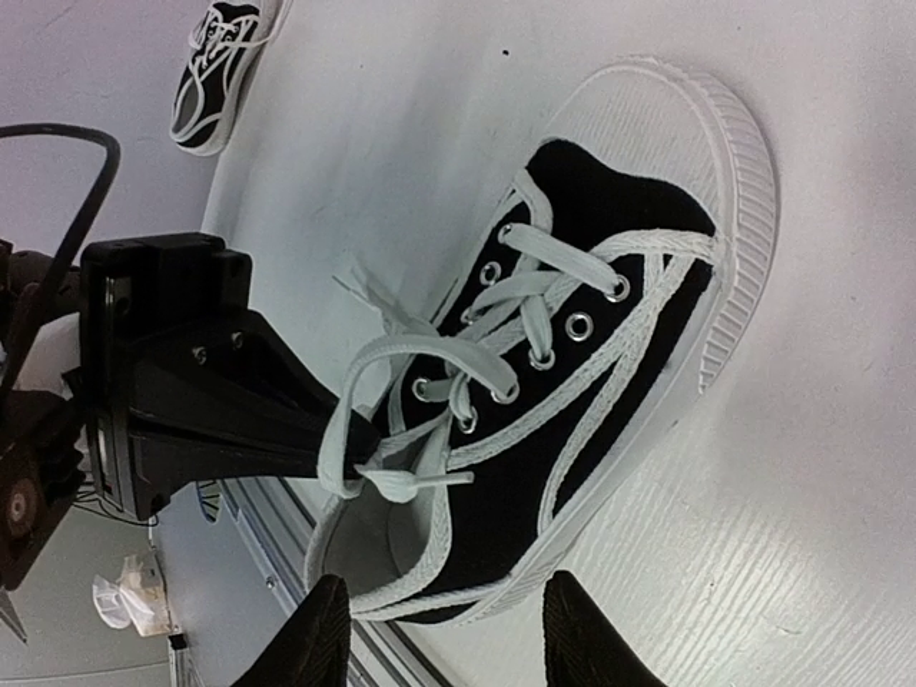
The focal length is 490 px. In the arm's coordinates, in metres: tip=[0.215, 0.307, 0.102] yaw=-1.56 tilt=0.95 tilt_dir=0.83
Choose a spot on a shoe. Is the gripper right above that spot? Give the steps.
Shoe: at (598, 307)
Going straight down, the gripper lands at: (654, 505)
Offset right in the image ≈ 0.003 m
Offset up in the image ≈ 0.068 m
Image right, in the arm's axes = (cos(yaw), sin(yaw)) = (cos(-1.56), sin(-1.56)) = (0.011, -1.000)
Image up, in the arm's axes = (-sin(yaw), cos(yaw)) = (1.000, 0.011)
Move = offset right × image right + offset up × image up = 0.003 × (0.011, -1.000) + 0.068 × (1.000, 0.011) = (0.068, -0.002) m
Target = tip + move = (0.215, 0.307) + (0.068, -0.002) = (0.283, 0.305) m
Distance to move = √(0.068² + (-0.002)²) = 0.068 m
Lined up (within 0.02 m)? 0.068 ≥ 0.02, so no
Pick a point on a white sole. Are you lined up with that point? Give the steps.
White sole: at (707, 344)
Going straight down, the gripper lands at: (654, 505)
Offset right in the image ≈ 0.030 m
Offset up in the image ≈ 0.056 m
Image right, in the arm's axes = (cos(yaw), sin(yaw)) = (cos(-1.56), sin(-1.56)) = (0.011, -1.000)
Image up, in the arm's axes = (-sin(yaw), cos(yaw)) = (1.000, 0.011)
Move = offset right × image right + offset up × image up = 0.030 × (0.011, -1.000) + 0.056 × (1.000, 0.011) = (0.056, -0.029) m
Target = tip + move = (0.215, 0.307) + (0.056, -0.029) = (0.271, 0.278) m
Distance to move = √(0.056² + (-0.029)²) = 0.063 m
Lined up (within 0.02 m)? 0.063 ≥ 0.02, so no
